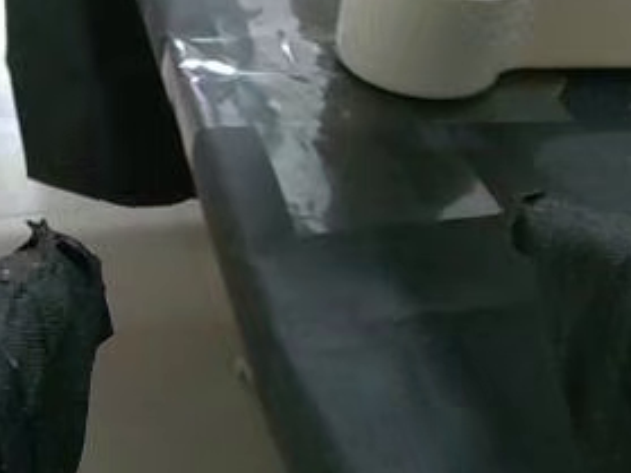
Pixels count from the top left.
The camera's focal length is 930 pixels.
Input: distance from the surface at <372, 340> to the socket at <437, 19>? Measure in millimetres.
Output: ~113mm
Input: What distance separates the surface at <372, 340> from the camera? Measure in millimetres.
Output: ~207mm
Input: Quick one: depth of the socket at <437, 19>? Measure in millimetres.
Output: ~274mm
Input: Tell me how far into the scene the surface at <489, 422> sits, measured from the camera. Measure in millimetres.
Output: ~192mm
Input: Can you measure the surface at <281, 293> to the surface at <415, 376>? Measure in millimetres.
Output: ~37mm
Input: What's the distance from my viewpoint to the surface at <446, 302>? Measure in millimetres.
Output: ~220mm
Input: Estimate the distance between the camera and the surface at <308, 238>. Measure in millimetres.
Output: ~234mm
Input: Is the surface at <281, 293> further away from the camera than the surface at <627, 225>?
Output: yes
